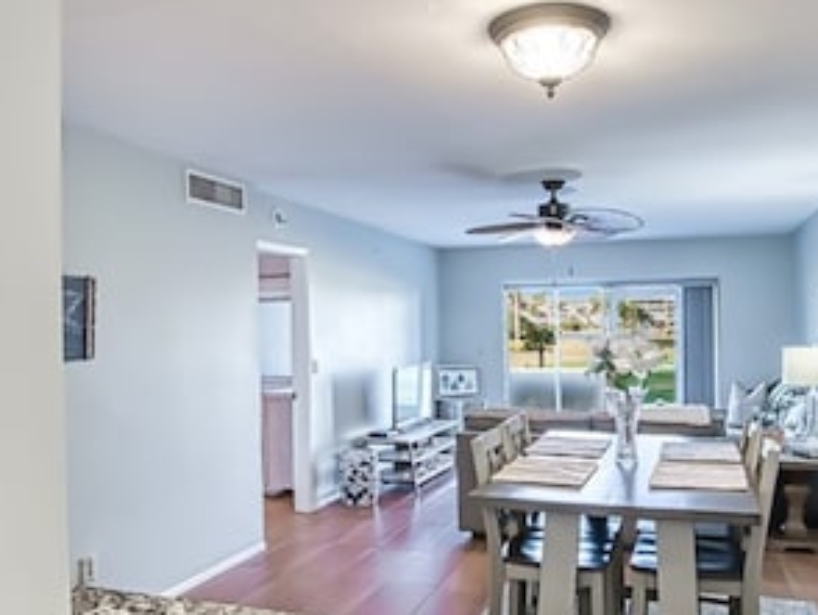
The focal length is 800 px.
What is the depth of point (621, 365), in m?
4.062
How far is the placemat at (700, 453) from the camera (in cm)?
396.1
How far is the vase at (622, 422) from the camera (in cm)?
386.1
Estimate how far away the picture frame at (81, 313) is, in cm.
359.0
